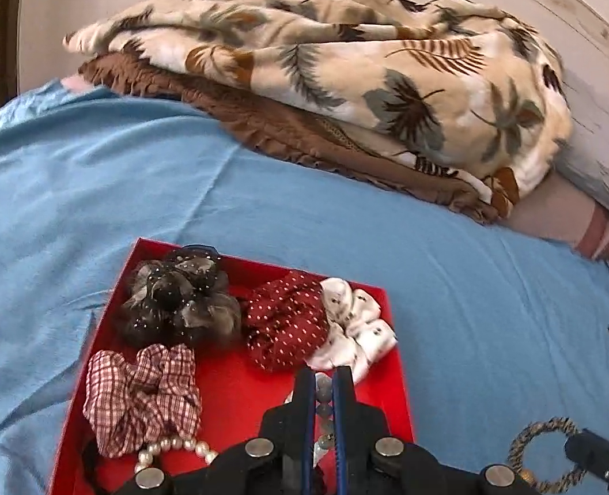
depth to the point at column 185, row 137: 0.503 m
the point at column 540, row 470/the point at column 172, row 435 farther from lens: The point at column 540, row 470
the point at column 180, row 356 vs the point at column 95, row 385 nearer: The point at column 95, row 385
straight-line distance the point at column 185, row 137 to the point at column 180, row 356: 0.383 m
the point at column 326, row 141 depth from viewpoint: 0.548 m
